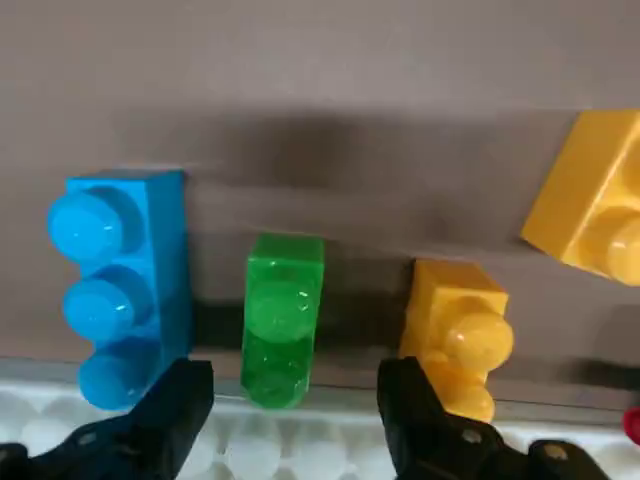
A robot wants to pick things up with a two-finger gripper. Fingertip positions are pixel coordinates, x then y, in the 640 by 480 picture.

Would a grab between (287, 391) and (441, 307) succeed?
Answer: No

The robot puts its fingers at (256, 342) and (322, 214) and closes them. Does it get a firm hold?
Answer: No

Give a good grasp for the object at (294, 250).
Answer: [[227, 306], [340, 314]]

